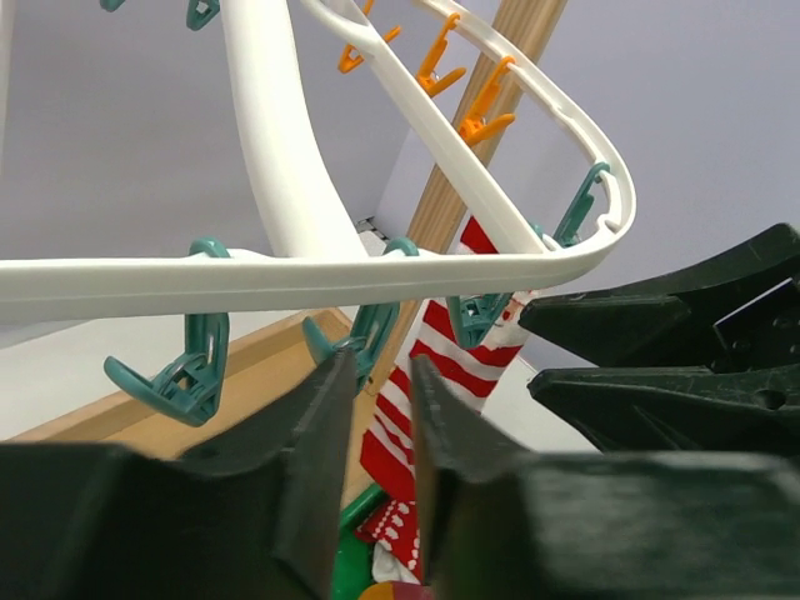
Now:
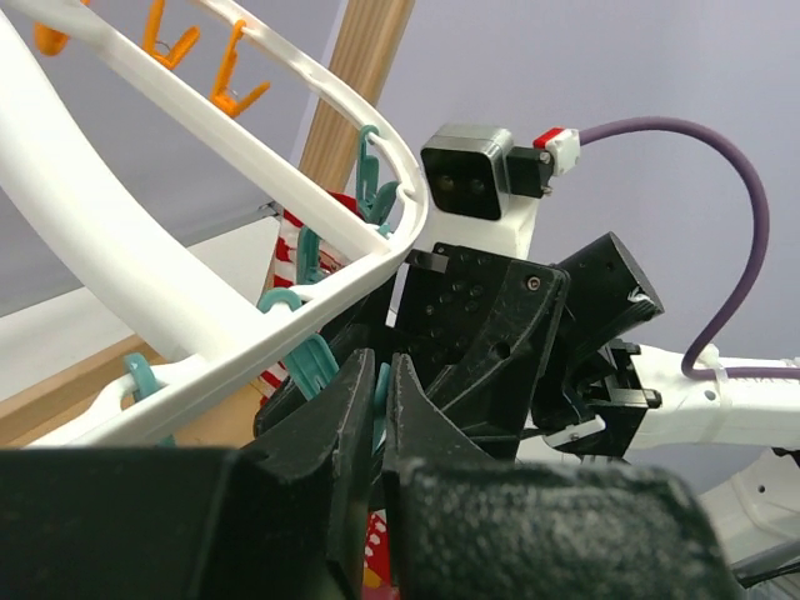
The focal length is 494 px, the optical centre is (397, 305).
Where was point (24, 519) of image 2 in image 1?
on the gripper
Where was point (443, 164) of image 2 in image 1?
moved
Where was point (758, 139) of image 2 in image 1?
out of view
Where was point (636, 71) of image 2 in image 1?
[765, 81]
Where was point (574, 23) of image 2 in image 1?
[694, 34]
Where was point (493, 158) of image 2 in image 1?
moved
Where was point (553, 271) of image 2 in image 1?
moved
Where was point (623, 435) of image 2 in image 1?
moved
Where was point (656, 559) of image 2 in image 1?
on the gripper
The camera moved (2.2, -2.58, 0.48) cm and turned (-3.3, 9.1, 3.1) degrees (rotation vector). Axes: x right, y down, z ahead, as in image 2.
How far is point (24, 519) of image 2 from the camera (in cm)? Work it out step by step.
In image 1: it moves with the camera, so can't triangulate
Depth ≈ 3.1 cm
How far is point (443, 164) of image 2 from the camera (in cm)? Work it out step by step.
In image 1: it moved, so can't triangulate
Depth ≈ 23.2 cm
